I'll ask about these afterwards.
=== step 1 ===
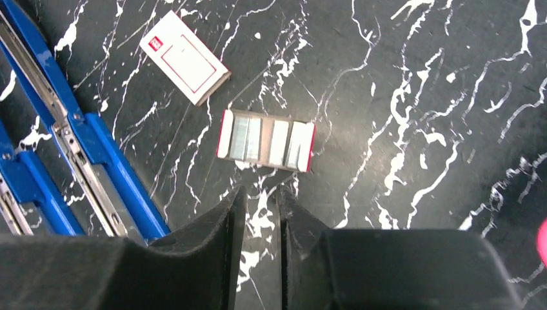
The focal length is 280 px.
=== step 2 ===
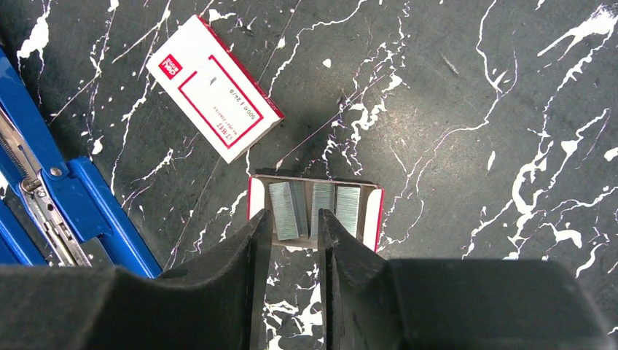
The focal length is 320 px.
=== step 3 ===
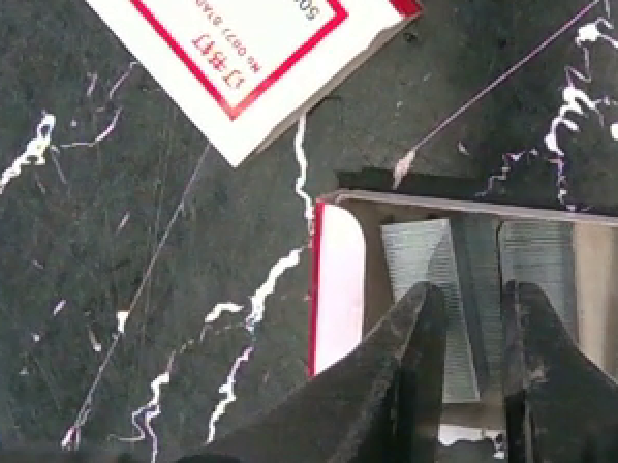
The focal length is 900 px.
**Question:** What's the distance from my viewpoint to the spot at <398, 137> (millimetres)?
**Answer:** It's about 155 millimeters away.

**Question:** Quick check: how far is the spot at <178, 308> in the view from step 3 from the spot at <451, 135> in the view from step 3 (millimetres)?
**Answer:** Looks like 62 millimeters.

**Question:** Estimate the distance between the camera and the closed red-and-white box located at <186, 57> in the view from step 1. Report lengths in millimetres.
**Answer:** 223 millimeters from the camera.

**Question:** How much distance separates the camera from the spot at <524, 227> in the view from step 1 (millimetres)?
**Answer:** Roughly 214 millimeters.

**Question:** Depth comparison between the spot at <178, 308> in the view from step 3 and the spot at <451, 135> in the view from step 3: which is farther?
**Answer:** The farther one is the spot at <178, 308> in the view from step 3.

